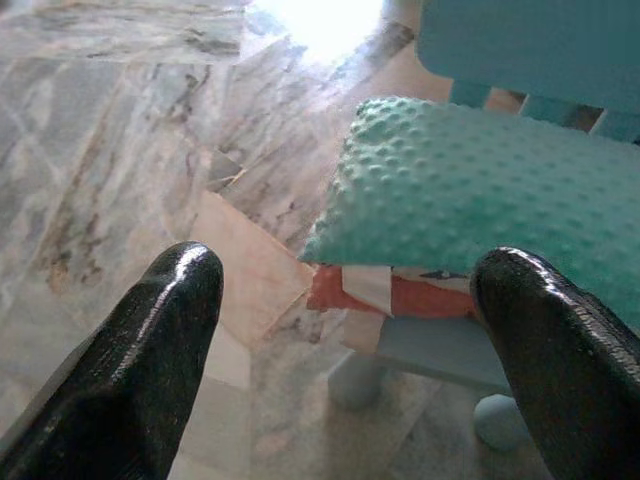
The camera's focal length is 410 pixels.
The spot at pixel x=576, y=91 nearer to the lens than the pillow at pixel x=479, y=190? Write 1 for yes and 0 for no. 0
Report the depth value at the spot at pixel x=596, y=160. (Unit: meters) Around 0.415 m.
How far does the camera sit from the spot at pixel x=258, y=318, in meters? Around 0.830 m.
